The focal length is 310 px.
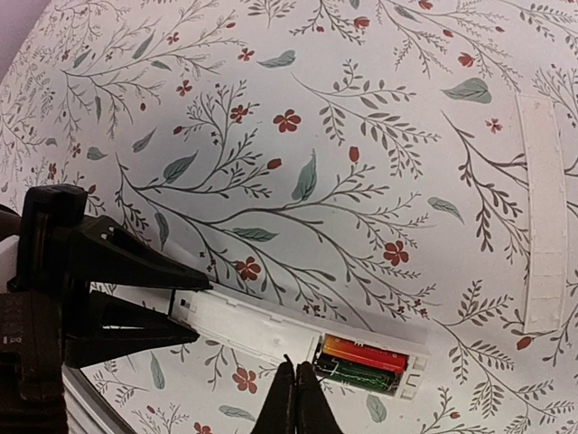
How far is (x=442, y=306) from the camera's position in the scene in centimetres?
15.4

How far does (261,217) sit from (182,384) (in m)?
0.13

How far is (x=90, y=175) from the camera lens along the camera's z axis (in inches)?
9.17

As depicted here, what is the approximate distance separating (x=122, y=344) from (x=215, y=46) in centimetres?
21.8

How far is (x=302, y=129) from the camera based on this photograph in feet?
0.61

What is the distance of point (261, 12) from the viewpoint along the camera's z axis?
20.8 centimetres

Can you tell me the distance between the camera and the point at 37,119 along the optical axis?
27.9 cm

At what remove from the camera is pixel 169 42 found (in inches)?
9.03

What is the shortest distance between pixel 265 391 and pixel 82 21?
18.19 inches

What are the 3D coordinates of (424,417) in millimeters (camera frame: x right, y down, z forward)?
(81, 122, 146)

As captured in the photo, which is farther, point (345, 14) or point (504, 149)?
point (345, 14)

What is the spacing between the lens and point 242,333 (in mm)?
157

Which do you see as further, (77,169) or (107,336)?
(77,169)

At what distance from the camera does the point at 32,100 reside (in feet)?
0.95

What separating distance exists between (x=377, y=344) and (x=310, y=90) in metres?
0.16

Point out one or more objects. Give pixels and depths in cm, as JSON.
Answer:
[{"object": "thin white cover strip", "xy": [545, 212], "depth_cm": 14.2}]

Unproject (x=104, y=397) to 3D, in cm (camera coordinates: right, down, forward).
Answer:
(-16.5, 16.2, 20.6)
